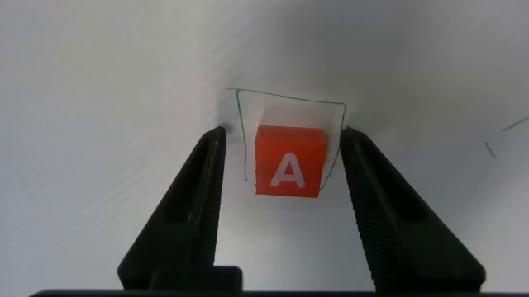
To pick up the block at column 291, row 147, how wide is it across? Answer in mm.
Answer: 28
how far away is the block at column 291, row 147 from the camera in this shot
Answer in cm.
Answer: 10.9
